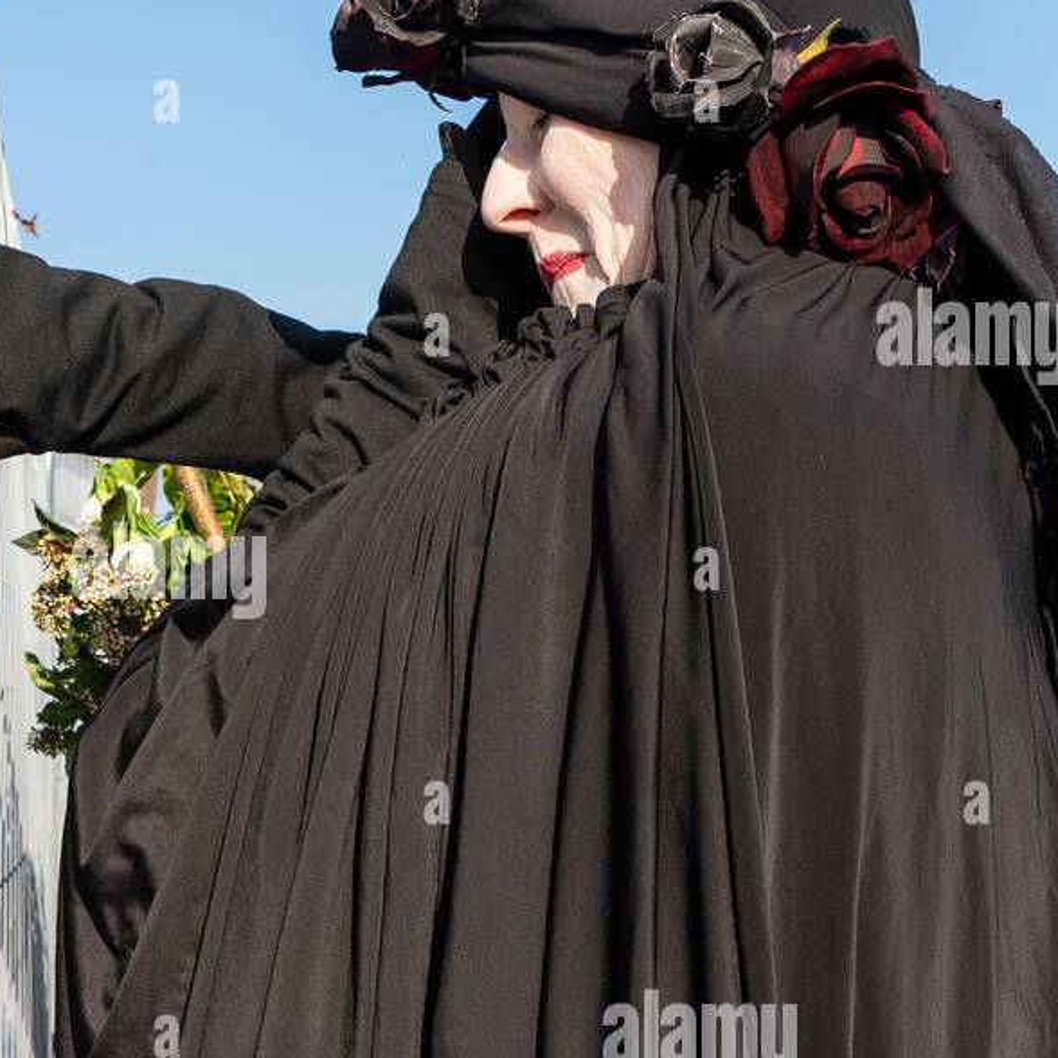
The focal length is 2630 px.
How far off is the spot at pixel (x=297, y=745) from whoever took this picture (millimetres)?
Approximately 1369 millimetres.
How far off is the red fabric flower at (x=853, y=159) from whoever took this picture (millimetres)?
Approximately 1344 millimetres.
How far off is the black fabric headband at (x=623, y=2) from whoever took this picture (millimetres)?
Approximately 1415 millimetres.
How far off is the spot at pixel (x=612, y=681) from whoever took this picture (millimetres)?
Approximately 1298 millimetres.
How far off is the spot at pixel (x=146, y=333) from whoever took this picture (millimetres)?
Approximately 1558 millimetres.
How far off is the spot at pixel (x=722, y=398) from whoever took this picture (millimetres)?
Approximately 1322 millimetres.
